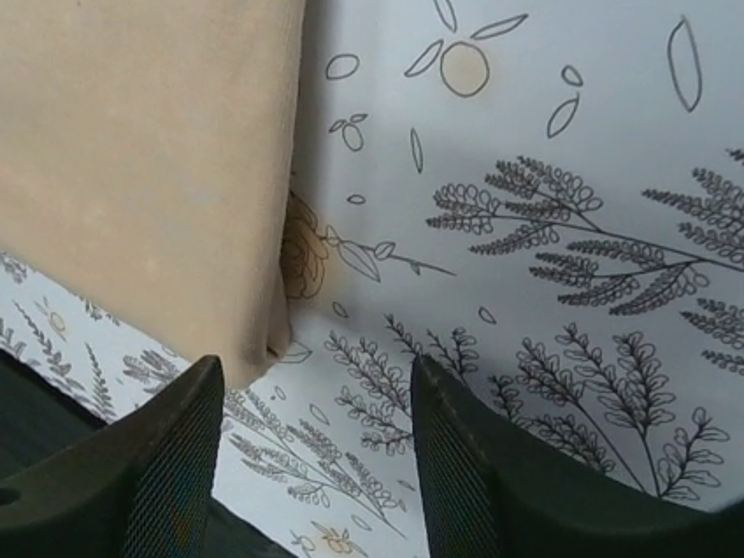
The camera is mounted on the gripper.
sideways alignment to the tan cloth located at (58, 35) (m): 0.06 to the left
the tan cloth located at (58, 35) along-axis offset from fingertips (m): 0.07
